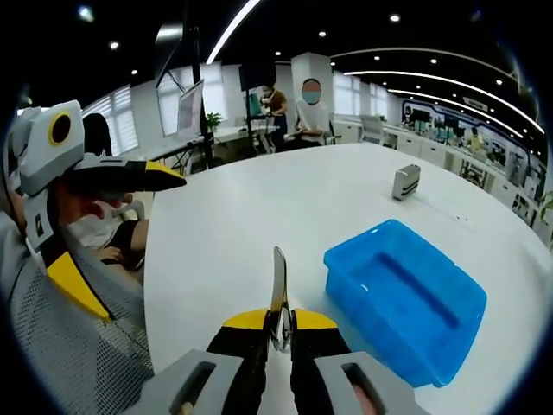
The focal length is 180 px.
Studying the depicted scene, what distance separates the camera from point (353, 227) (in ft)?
0.92

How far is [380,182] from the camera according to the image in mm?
430

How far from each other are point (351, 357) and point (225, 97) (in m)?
4.62

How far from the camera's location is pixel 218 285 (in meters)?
0.20

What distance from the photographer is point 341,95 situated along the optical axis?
163.81 inches

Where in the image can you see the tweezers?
(278,277)

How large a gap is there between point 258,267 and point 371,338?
156 millimetres

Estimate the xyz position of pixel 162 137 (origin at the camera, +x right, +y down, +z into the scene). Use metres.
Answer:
(-2.568, -1.810, 3.120)

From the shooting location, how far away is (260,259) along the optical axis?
0.778 feet

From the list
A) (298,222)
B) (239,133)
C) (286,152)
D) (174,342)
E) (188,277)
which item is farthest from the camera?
(239,133)

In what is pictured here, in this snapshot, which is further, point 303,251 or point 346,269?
point 303,251

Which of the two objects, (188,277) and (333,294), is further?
(188,277)

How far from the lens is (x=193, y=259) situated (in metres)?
0.24

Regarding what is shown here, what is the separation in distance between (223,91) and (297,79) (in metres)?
1.71

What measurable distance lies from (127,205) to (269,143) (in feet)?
6.12

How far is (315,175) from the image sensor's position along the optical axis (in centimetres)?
47.8

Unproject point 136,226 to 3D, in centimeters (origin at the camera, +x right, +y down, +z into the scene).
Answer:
(-59.3, 2.8, 59.6)

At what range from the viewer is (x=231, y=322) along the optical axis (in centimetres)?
7.8
